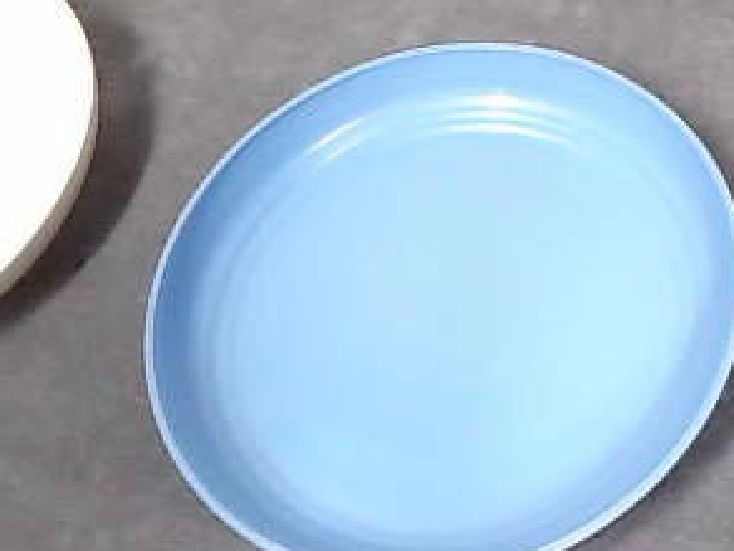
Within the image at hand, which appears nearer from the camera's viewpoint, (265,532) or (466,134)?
(265,532)

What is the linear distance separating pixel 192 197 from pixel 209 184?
0.127ft

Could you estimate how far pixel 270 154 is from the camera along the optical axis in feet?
1.40

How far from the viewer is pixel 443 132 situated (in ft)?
1.39

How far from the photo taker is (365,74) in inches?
16.72

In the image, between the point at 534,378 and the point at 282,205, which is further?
the point at 282,205

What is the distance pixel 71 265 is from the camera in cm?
45.1

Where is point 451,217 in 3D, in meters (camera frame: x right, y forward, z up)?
(0.030, 0.406, 0.021)

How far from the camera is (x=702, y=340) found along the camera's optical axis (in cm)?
34.5

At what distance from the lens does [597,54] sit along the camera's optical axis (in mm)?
434

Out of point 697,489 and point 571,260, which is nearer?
point 697,489

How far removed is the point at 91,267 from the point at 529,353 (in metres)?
0.18

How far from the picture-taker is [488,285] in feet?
1.28

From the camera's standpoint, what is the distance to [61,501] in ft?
1.31

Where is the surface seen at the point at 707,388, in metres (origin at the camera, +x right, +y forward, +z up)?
(0.101, 0.329, -0.033)

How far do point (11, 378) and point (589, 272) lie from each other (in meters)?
0.22

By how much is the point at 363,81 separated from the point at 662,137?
11.3cm

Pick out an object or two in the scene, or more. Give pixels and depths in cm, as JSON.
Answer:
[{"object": "blue plate", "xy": [446, 313], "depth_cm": 38.8}]
